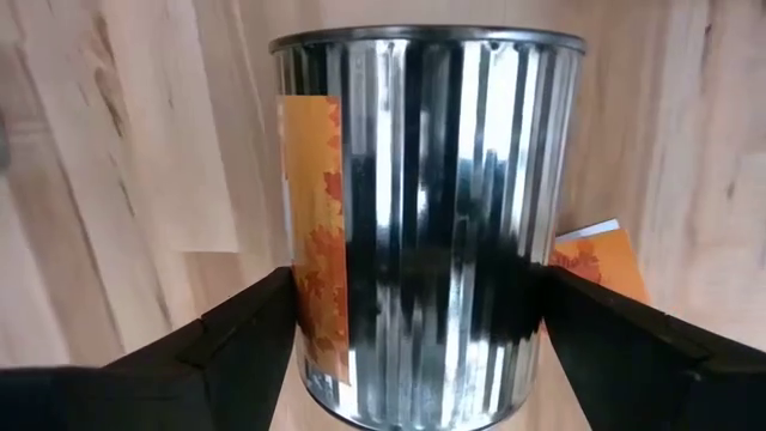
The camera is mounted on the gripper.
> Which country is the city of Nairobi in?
Nairobi is in Kenya.
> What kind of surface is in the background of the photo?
It is a light wood-grain surface made up of planks.
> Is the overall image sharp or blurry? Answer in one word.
Blurry
> how far is the hand from the tin can at (x=426, y=216) at the finger tips
Tell me briefly.
approx 0.040 m
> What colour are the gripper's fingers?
The gripper's fingers are black.
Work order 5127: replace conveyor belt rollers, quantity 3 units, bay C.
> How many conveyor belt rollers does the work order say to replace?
The work order says to replace 3 units.
